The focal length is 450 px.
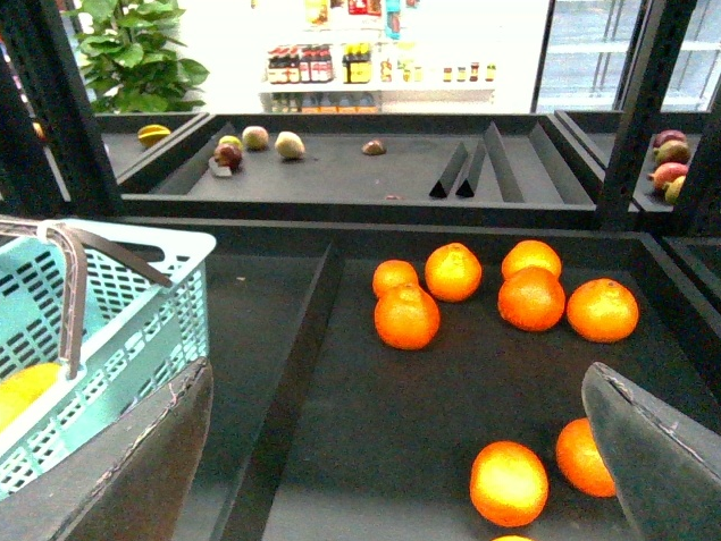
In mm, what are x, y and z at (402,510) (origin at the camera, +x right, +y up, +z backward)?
(45, -259, -480)

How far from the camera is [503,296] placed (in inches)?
27.65

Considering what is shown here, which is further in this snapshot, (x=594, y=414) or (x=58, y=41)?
(x=58, y=41)

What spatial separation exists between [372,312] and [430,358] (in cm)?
14.0

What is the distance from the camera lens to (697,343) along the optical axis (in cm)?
62.2

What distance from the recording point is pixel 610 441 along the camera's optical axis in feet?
0.294

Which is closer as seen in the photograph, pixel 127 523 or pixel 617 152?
pixel 127 523

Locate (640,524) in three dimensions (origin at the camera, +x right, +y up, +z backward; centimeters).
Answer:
(5.2, -4.7, -8.2)

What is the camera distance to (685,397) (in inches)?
22.95

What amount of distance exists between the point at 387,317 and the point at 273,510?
0.967 feet

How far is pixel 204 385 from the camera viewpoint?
9.3 cm

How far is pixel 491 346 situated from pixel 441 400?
0.441 feet

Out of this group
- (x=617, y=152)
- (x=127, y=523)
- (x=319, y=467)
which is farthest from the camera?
(x=617, y=152)

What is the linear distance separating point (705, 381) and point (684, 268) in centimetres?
20.8

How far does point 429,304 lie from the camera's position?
0.669 m

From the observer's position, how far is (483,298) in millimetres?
792

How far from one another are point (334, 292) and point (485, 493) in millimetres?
440

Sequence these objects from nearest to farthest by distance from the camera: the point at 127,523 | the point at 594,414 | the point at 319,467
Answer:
the point at 127,523, the point at 594,414, the point at 319,467

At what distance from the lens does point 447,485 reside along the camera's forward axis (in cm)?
50.1

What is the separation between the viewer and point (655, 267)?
0.738 meters

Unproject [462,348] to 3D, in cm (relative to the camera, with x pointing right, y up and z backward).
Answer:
(15.4, -11.9, -68.2)

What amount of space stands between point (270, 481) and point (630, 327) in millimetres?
531

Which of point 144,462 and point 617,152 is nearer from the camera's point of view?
point 144,462
